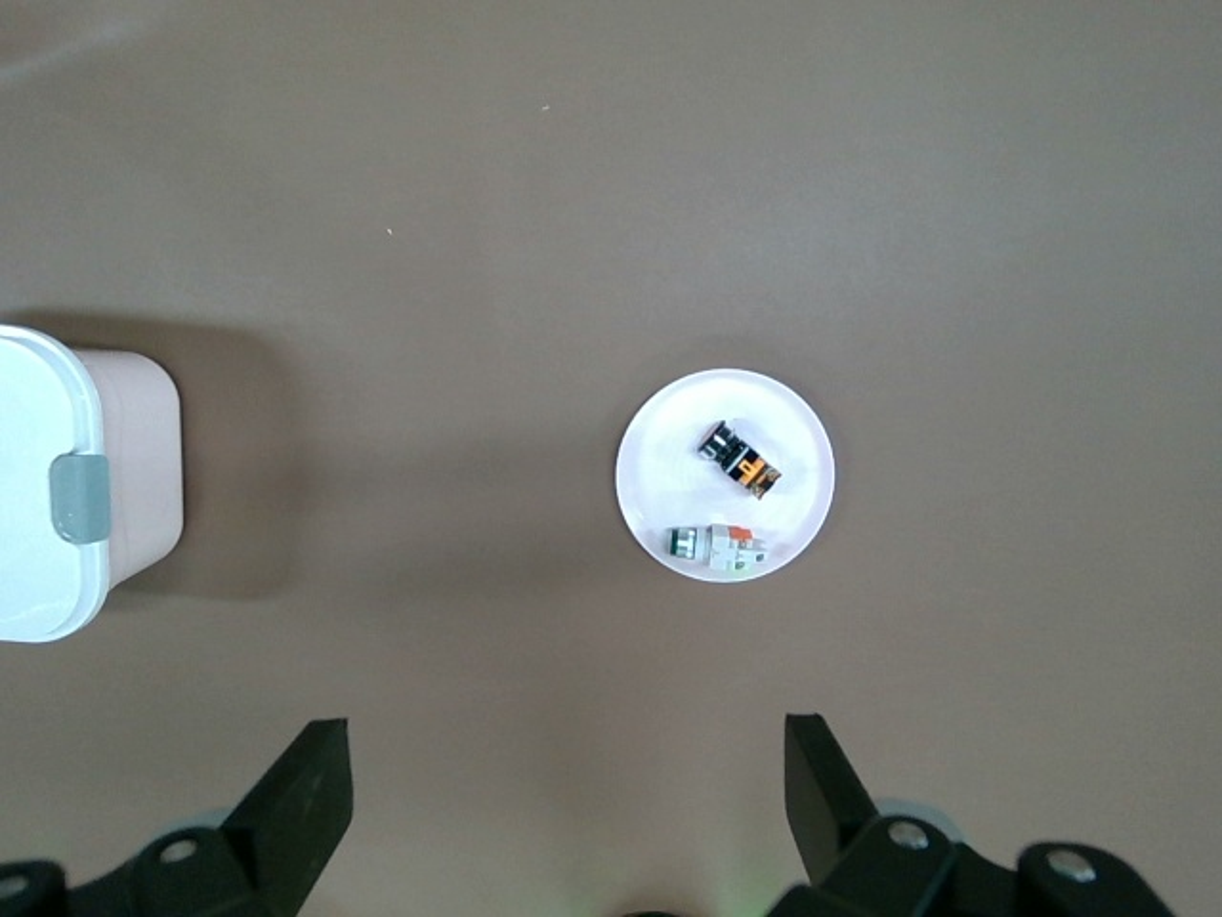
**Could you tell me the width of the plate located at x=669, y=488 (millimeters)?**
185 millimeters

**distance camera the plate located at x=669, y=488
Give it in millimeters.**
647 millimeters

